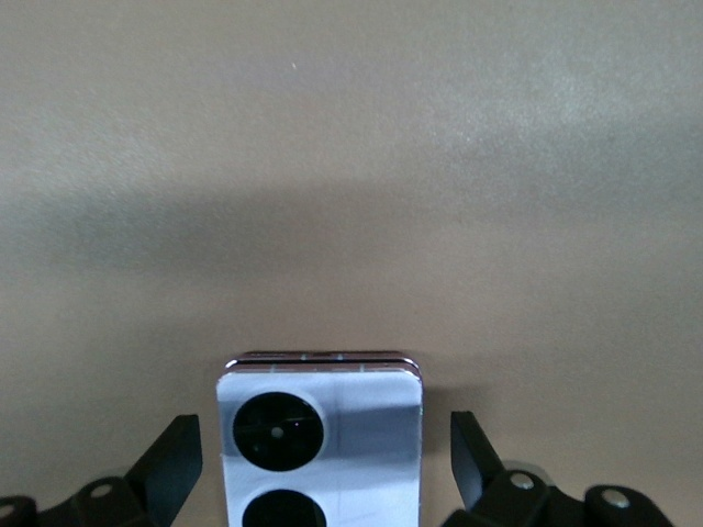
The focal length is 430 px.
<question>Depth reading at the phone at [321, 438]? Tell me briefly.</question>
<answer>Close to 14.9 cm.</answer>
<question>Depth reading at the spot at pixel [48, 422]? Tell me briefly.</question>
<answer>Close to 16.7 cm.</answer>
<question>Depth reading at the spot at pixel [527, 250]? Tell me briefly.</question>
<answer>Close to 15.2 cm.</answer>
